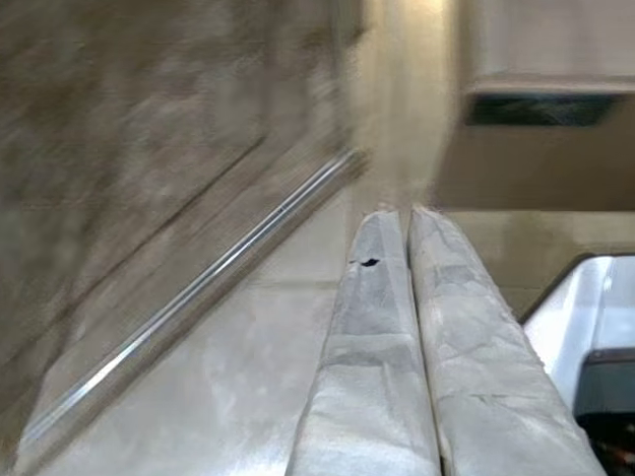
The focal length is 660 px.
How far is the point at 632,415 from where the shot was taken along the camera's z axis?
0.575 meters

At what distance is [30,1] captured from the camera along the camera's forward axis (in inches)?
36.68

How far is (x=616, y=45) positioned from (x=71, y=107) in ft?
2.137

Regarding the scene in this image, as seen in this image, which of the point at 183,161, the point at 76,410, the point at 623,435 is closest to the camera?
the point at 623,435

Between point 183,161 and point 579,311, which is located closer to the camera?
point 579,311

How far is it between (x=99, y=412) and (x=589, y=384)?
544 mm

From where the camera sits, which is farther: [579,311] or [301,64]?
[301,64]

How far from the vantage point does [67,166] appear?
0.851 meters

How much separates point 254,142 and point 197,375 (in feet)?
0.989

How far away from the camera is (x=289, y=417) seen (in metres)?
0.778

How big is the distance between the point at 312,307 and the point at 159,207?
22.6cm

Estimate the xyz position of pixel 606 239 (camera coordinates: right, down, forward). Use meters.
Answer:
(0.370, 0.002, 0.841)

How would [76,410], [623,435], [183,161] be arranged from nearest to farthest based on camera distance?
[623,435] → [76,410] → [183,161]

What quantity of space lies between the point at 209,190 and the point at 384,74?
11.45 inches

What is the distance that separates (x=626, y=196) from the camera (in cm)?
60.3

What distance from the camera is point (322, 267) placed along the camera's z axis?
0.833 m

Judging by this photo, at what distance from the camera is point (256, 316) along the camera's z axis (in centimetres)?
81.6

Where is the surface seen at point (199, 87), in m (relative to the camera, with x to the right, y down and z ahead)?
(-0.156, -0.196, 0.889)

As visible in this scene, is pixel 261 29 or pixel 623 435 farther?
pixel 261 29

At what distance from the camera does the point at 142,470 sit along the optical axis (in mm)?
764

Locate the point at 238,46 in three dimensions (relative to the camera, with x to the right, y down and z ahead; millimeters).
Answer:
(-107, -257, 911)

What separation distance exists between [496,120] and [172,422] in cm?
53.2

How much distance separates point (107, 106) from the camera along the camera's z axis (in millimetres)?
877
